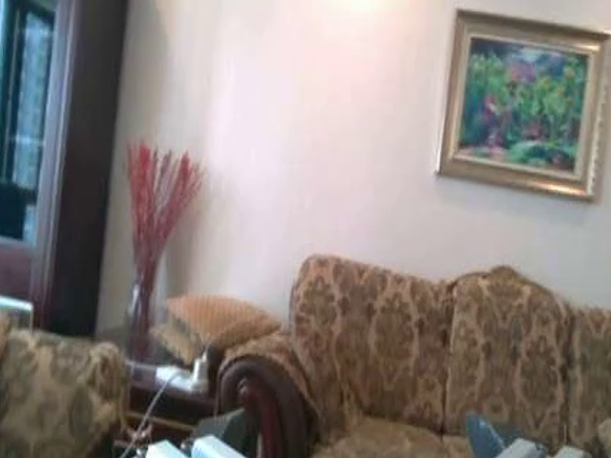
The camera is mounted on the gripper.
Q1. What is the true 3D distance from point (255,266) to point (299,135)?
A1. The distance is about 1.9 ft.

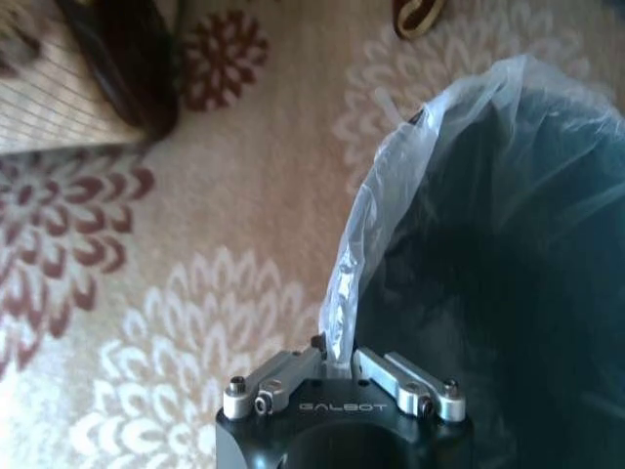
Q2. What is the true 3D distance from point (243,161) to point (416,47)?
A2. The distance is about 1.2 ft.

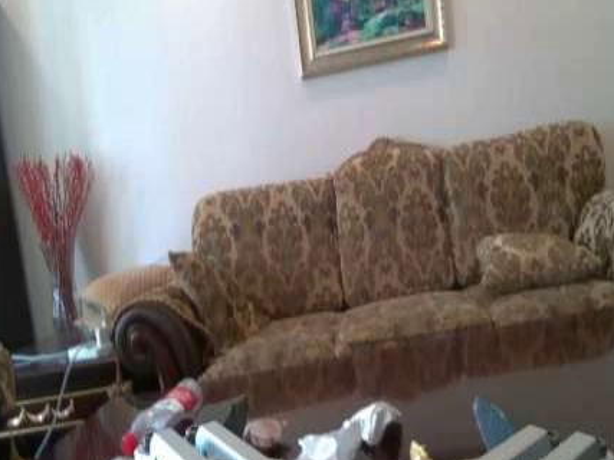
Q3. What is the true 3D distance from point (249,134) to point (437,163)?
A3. The distance is about 3.4 ft.

